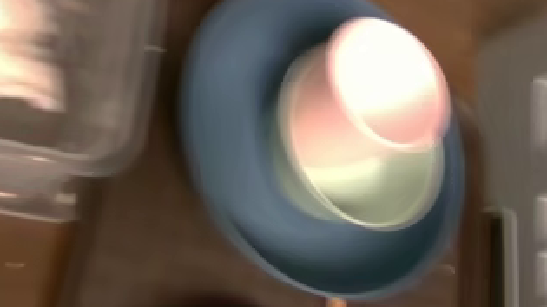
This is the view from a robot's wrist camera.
Q1. Camera-to-pixel <448, 226> range? A rough figure will do. Reply in plain English.
A1. I'd say 377 mm.

Q2. So how far away from us is pixel <197, 176> in this picture? A rough figure will do. Reply in plain English.
A2. Somewhere near 318 mm.

Q3. Give the depth of pixel <332, 32> relative to the camera. A rough figure will do. Reply in plain English.
A3. I'd estimate 397 mm.

Q4. When you look at this picture and think about how far things are from the camera, which would you say is nearer, pixel <488, 148> or pixel <365, 130>? Reply in plain English.
A4. Pixel <365, 130> sits closer.

Q5. So how far away from us is pixel <492, 99> in this picture? A rough figure will do. Reply in plain English.
A5. The camera is 492 mm from pixel <492, 99>.

